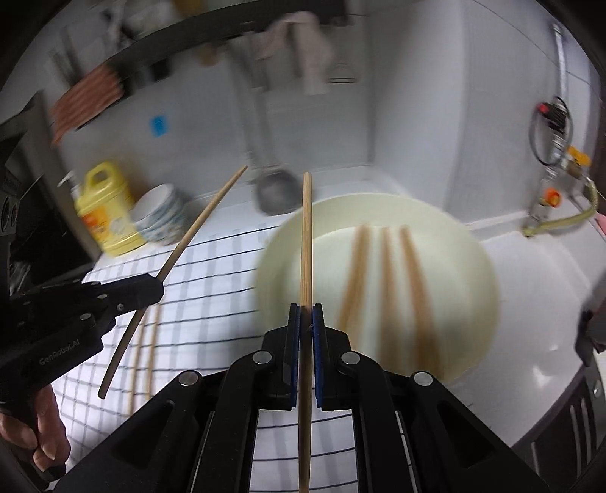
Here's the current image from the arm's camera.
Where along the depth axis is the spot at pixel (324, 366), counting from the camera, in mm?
The depth is 76mm.

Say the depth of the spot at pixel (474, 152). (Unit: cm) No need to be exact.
It's about 23cm away.

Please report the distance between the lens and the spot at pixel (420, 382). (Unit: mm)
61mm or so.

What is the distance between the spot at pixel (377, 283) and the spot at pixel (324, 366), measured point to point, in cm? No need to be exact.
approx 23cm

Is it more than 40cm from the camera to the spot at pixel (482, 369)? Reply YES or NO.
NO

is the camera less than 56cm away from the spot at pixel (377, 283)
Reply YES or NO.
YES

